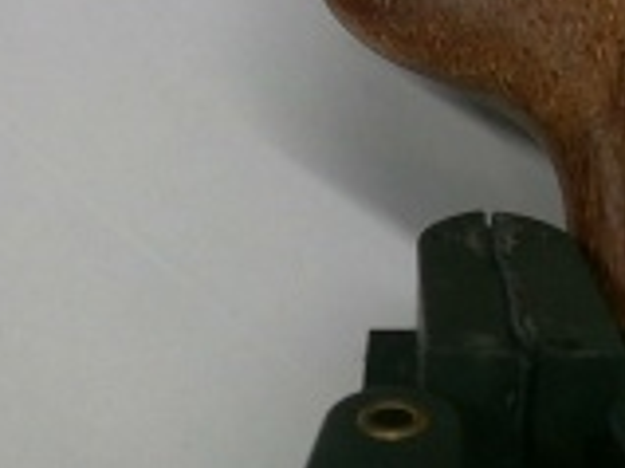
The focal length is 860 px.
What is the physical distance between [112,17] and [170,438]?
0.073m

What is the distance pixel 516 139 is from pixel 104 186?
0.066 m

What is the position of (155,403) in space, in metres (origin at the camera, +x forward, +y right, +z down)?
(0.128, -0.022, 0.025)

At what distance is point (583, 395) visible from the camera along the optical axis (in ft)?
0.235

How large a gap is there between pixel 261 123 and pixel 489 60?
53mm

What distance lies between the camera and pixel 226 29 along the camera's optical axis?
0.148 meters

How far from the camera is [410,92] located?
0.137 m

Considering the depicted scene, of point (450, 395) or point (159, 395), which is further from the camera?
point (159, 395)

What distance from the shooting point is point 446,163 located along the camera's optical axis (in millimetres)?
132

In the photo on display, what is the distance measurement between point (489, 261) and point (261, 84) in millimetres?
67

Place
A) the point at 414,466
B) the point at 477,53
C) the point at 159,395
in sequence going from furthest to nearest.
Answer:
the point at 159,395 → the point at 477,53 → the point at 414,466

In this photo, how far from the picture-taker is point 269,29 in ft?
0.480

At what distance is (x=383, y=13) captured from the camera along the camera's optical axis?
0.352 ft

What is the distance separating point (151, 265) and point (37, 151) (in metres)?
0.029

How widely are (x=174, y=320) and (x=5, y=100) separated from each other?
0.167 feet

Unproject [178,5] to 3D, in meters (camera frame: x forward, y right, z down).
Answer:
(0.151, -0.023, -0.039)

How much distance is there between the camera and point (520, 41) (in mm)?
97

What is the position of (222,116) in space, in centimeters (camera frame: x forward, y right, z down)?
(14.2, -1.4, -1.9)

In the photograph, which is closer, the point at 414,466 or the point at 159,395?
the point at 414,466

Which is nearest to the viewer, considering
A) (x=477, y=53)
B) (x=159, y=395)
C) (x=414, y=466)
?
(x=414, y=466)

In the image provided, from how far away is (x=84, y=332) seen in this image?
0.441 feet

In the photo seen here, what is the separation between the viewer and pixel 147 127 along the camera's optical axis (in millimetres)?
144
